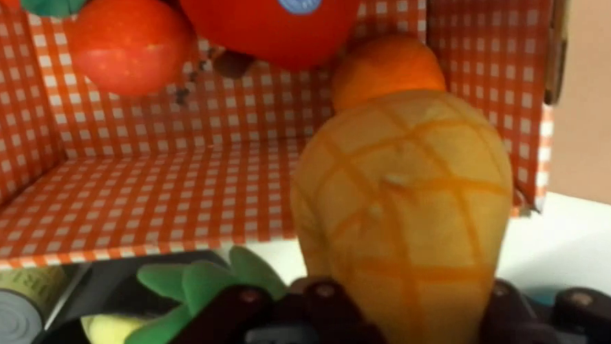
Question: which of the surface at <345, 123> and the surface at <336, 31> does the camera see from farther away
Answer: The surface at <336, 31> is the farther one.

Question: What's the straight distance from the orange-yellow pineapple plush toy at pixel <407, 210> over to the surface at <335, 176>?
Answer: Somewhere around 0.9 inches.

Question: Depth estimate for the orange-yellow pineapple plush toy at pixel <407, 210>, please.
Answer: Looks like 4.7 inches.

Question: In this image, which is closer: the surface at <523, 321> or the surface at <335, 176>?
Answer: It looks like the surface at <523, 321> is nearer.

Question: please estimate depth for the surface at <56, 155>
Answer: It's 11.1 inches away.

Question: How far off is the surface at <322, 199> from whoever took this picture?
Answer: It's 5.3 inches away.

Question: Depth to the surface at <95, 311>, please.
Answer: Approximately 9.8 inches.

